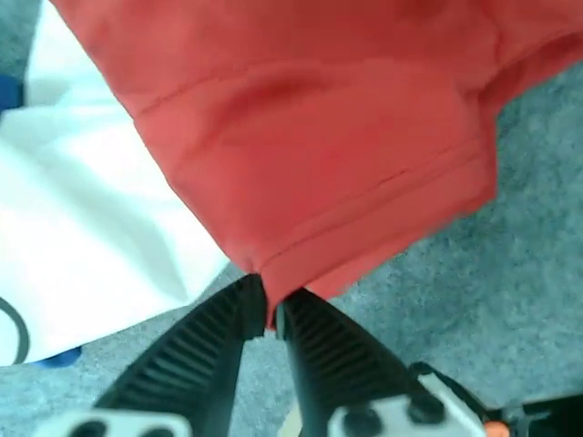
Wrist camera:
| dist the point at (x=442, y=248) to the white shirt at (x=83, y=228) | 6.7 in. |
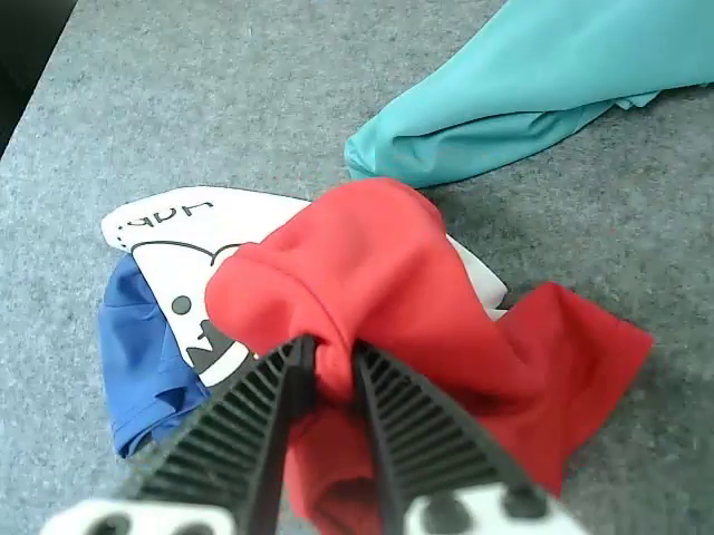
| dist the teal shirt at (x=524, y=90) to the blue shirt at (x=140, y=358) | 10.4 in. |
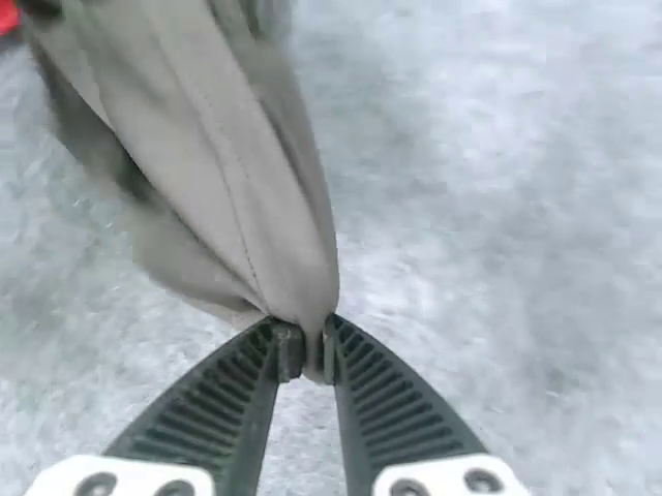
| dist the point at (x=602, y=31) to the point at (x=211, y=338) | 10.2 in. |
